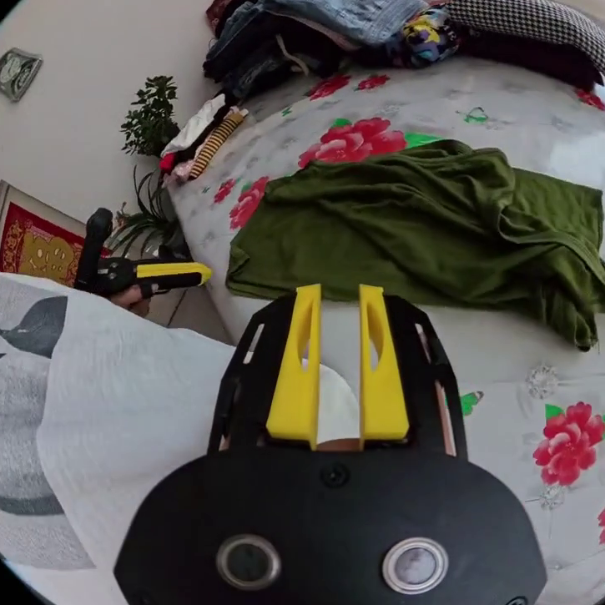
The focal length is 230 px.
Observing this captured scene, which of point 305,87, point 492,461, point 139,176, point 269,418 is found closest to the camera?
point 269,418

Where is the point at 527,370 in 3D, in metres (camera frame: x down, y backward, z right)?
(0.069, -0.153, 0.213)

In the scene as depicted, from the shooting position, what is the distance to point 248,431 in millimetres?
62

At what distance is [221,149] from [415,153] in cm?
77.3

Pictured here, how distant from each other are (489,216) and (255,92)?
114.6 centimetres

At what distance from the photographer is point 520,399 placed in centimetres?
15.0

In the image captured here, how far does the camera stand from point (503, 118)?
0.207 metres

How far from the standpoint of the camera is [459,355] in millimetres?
198

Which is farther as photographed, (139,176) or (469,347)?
(139,176)

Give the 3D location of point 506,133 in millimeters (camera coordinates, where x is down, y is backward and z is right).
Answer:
(-250, -203, 296)

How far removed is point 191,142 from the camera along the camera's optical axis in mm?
700

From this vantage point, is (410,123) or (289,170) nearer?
(410,123)

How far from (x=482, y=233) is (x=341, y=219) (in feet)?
0.625

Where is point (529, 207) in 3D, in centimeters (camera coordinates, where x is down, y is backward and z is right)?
(-10.8, -17.3, 25.8)

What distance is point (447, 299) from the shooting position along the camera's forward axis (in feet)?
0.710

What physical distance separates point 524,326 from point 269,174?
544 millimetres

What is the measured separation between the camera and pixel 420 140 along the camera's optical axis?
11.27 inches

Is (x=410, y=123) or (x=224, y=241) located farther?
(x=224, y=241)

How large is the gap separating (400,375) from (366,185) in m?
0.284

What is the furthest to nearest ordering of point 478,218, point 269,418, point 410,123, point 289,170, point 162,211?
point 162,211
point 289,170
point 410,123
point 478,218
point 269,418

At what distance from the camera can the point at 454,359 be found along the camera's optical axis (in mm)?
200

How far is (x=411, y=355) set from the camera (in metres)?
0.075

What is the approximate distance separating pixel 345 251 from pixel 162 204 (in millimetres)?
1705
